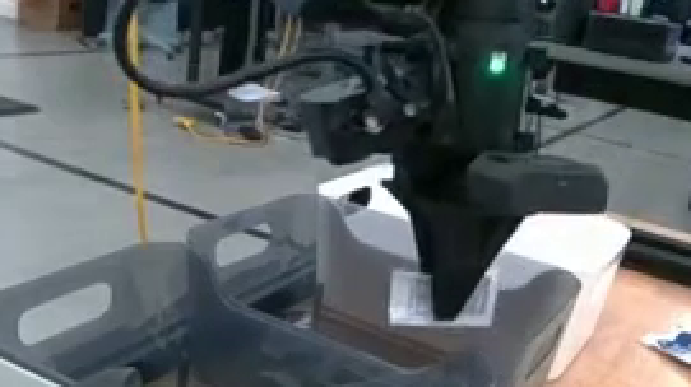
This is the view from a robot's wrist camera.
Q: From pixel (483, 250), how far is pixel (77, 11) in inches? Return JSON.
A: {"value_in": 211.5}
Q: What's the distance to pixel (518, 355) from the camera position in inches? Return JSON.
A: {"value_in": 14.7}
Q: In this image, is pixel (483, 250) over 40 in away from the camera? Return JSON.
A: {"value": false}
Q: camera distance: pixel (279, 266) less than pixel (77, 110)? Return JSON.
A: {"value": true}
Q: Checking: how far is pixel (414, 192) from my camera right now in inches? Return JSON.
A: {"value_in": 15.9}
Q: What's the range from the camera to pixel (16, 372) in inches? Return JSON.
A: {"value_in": 11.0}
